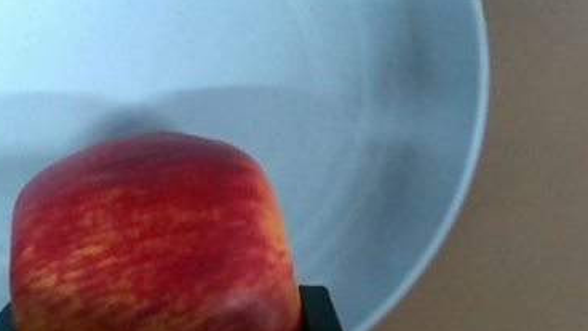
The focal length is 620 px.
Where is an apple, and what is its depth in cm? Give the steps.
Position in the image: (155, 295)
Endpoints: (16, 329), (293, 267)
Size in the image = √((293 − 16)² + (329 − 267)²) = 284 px
Real size ≈ 5.8 cm
Depth = focal length × real size ÷ size in the image = 620 × 5.8 ÷ 284 = 12.7 cm
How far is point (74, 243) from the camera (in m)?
0.121
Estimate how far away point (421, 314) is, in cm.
23.2
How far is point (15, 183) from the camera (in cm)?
18.7
